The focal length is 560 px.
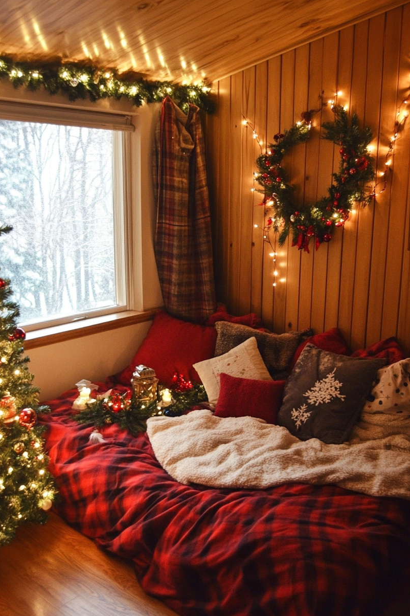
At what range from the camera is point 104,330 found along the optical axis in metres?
3.43

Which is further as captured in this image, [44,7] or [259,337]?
[259,337]

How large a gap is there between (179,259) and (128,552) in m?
1.86

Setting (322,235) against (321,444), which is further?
(322,235)

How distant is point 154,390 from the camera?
3116 millimetres

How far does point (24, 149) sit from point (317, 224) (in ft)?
5.42

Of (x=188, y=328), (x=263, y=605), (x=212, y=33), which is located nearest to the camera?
(x=263, y=605)

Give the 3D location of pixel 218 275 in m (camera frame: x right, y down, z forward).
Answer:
(0.09, -0.23, 3.88)

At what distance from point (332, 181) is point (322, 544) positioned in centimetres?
195

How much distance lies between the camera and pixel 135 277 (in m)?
3.67

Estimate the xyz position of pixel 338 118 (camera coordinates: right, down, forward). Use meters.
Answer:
(0.72, -1.02, 3.05)

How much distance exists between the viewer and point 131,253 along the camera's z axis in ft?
12.0

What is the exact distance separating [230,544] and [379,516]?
57cm

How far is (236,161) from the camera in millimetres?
3608

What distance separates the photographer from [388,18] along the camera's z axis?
2.81 metres

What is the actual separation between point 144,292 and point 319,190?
1271mm

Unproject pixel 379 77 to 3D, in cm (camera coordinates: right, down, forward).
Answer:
(89, -118, 289)

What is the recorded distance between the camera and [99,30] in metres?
2.54

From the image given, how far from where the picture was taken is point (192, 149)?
3575mm

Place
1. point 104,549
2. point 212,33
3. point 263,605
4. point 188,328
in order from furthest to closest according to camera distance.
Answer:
point 188,328, point 212,33, point 104,549, point 263,605

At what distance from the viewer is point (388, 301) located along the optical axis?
301 centimetres

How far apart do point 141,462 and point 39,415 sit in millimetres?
595

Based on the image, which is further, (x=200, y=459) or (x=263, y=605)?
(x=200, y=459)
